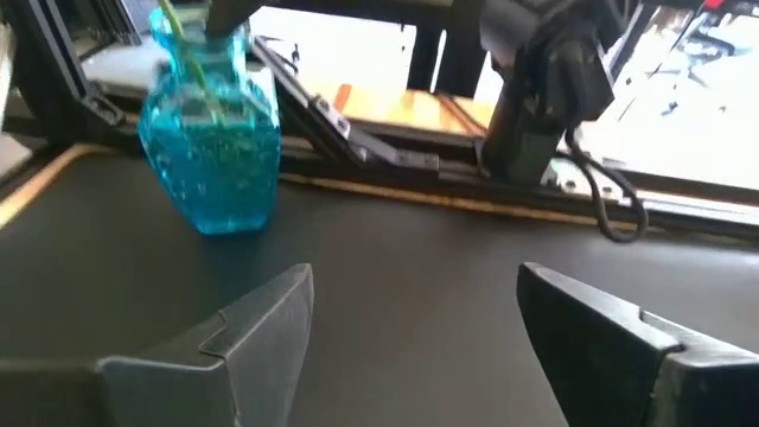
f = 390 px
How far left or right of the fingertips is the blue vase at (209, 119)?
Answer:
left 10.1 cm
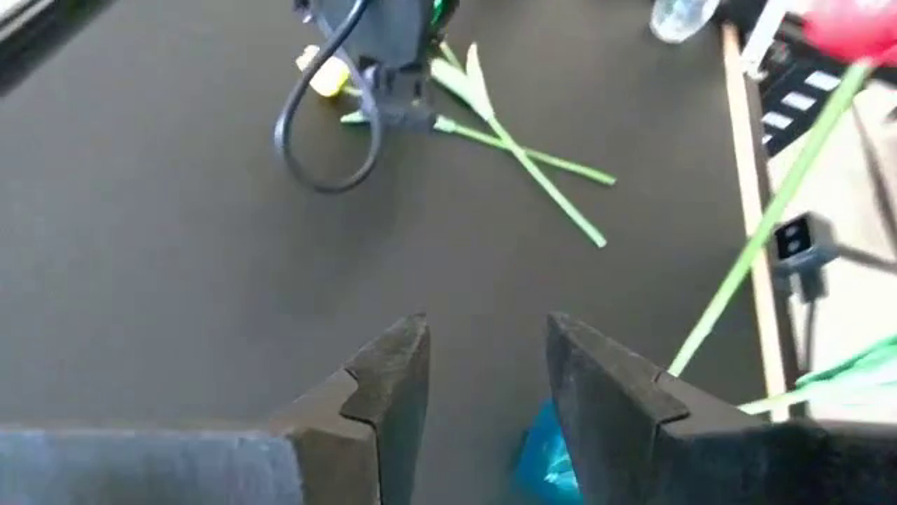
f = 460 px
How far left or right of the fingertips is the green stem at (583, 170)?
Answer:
right 12.3 cm
